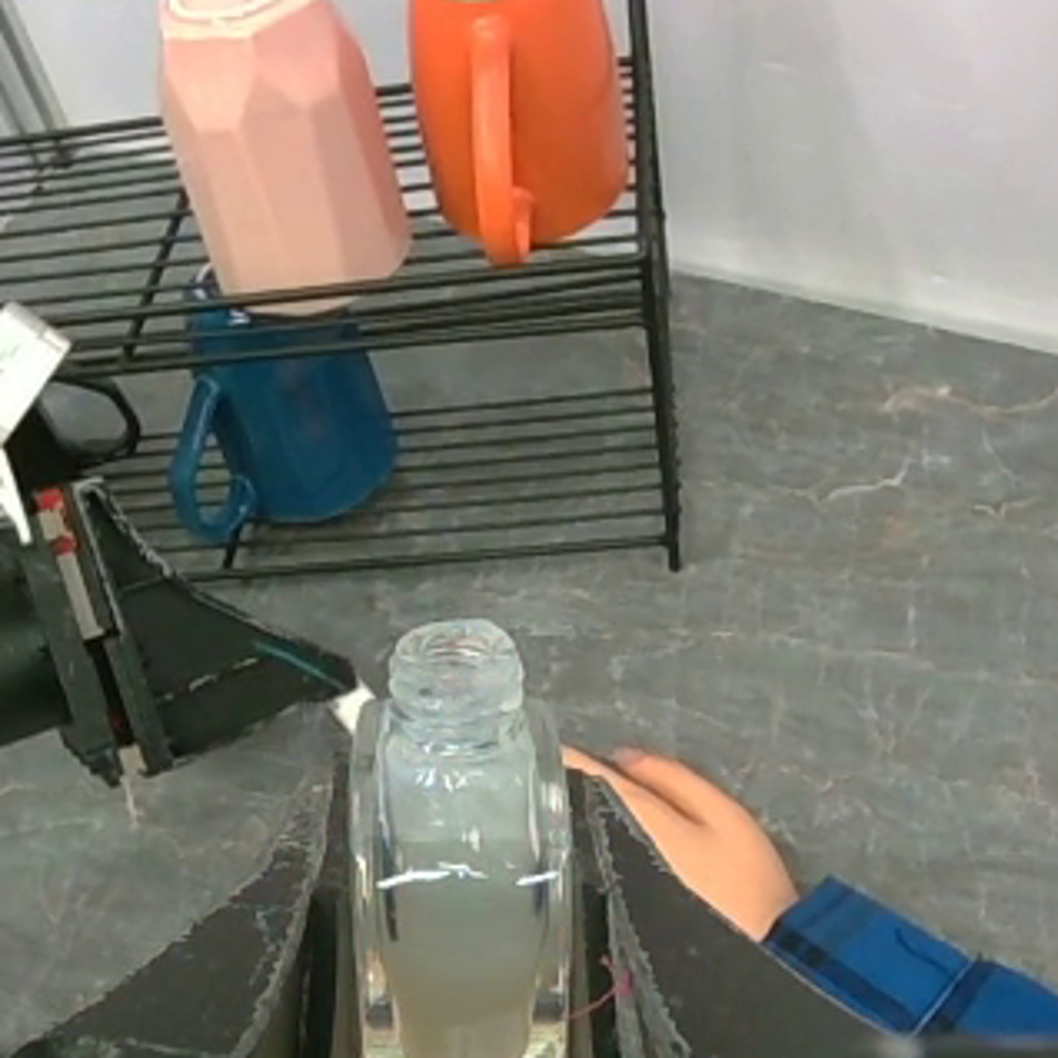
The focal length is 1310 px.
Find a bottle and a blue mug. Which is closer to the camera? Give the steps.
Bottle: at (454, 780), depth: about 11.8 cm
Blue mug: at (301, 424), depth: about 58.7 cm
Compare the depths: 11.8 < 58.7
Answer: bottle
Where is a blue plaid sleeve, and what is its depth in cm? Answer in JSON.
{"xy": [870, 956], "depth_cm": 41.0}
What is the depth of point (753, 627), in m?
0.559
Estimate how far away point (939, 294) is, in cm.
66.7
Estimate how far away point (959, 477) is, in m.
0.592
